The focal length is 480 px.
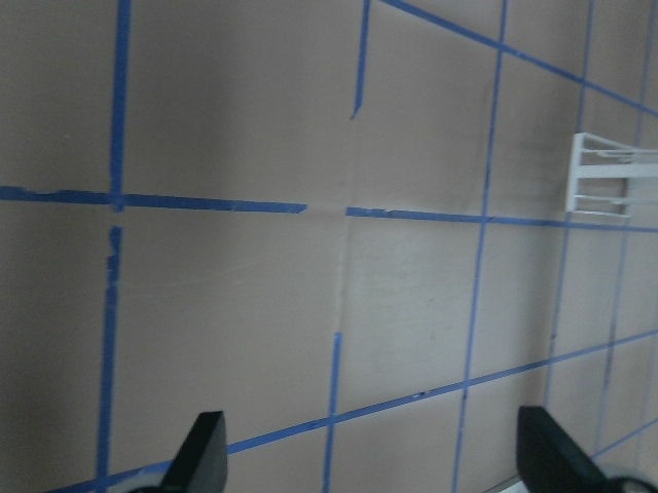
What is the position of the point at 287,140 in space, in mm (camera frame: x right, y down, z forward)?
(-45, -108, 477)

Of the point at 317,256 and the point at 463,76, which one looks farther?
the point at 463,76

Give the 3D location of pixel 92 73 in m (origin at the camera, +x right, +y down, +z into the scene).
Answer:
(-0.185, -0.136, 0.368)

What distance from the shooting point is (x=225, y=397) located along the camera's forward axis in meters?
0.463

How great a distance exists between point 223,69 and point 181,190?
0.117 m

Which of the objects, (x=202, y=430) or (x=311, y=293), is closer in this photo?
(x=202, y=430)

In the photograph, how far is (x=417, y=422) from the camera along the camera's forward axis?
2.099 feet

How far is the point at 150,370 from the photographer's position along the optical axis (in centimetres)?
41.7

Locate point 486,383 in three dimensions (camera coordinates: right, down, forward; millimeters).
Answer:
(236, 206, 727)

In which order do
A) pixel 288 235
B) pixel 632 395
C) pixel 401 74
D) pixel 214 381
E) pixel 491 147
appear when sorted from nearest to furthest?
pixel 214 381
pixel 288 235
pixel 401 74
pixel 491 147
pixel 632 395

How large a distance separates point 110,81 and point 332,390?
0.382 metres

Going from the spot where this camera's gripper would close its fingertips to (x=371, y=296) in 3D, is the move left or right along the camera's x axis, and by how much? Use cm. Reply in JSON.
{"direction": "right", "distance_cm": 3.5}

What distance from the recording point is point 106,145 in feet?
1.241

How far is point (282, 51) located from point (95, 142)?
19.7 centimetres

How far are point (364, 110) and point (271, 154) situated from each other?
13.1 centimetres

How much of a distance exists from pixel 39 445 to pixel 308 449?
0.269m

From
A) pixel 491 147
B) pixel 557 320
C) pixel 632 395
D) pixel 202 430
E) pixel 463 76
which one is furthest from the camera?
pixel 632 395

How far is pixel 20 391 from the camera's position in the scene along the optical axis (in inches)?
14.12

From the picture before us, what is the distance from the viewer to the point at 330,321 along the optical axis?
0.532 m

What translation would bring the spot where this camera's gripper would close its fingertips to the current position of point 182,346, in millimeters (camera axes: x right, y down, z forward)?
(-148, 32, 272)

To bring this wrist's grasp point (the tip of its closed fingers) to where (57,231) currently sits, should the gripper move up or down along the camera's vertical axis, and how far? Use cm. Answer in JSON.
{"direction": "up", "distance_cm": 7.0}

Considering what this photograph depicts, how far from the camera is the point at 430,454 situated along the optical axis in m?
0.661

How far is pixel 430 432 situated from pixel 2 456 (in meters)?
0.497

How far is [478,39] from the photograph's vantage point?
63.6 cm

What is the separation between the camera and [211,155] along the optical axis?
43.1 centimetres

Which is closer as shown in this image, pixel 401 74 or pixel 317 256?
pixel 317 256

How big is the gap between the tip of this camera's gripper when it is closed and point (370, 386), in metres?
0.436
